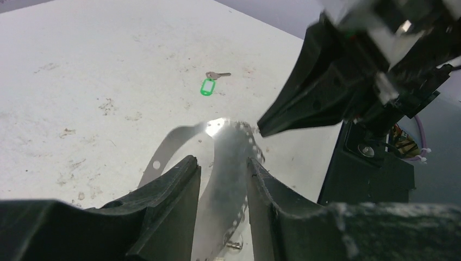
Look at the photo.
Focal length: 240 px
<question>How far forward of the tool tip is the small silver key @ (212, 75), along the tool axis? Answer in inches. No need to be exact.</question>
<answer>That'd be 12 in.</answer>
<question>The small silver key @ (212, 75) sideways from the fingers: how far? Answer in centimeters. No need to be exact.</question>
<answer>That's 3 cm to the left.</answer>
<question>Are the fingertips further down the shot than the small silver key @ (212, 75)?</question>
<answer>Yes.</answer>
